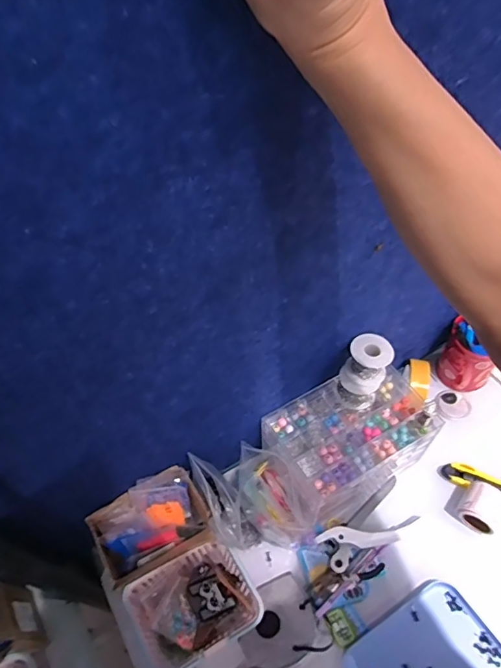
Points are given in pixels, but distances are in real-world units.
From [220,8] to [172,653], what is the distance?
2.228 feet

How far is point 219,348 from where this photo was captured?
1.664ft

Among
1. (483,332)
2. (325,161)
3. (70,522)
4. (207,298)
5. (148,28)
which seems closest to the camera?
(148,28)

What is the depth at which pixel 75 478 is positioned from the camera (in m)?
0.535

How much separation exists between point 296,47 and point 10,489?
467 mm

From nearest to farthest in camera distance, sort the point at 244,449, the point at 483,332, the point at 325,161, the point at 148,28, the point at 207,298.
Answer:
the point at 148,28, the point at 483,332, the point at 325,161, the point at 207,298, the point at 244,449

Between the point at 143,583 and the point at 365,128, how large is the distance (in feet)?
1.983

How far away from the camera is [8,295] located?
32.3cm

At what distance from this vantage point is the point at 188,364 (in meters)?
0.498

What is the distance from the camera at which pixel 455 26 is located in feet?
1.218

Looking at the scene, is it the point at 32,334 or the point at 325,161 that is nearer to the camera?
the point at 32,334

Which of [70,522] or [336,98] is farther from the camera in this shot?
[70,522]

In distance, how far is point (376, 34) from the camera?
0.274 metres

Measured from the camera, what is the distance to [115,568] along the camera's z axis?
0.623 m

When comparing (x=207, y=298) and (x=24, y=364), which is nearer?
(x=24, y=364)

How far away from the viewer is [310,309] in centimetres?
54.8

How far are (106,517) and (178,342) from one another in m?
0.314

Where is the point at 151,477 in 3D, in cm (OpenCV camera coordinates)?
(-13.2, 19.0, 62.6)

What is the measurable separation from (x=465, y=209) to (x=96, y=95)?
0.736ft

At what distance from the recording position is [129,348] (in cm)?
42.6

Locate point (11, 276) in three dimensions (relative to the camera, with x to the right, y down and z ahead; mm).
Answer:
(-158, -37, 313)

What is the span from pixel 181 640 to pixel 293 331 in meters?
0.424

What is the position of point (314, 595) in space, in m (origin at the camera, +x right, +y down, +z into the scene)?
(0.090, 0.370, 0.670)
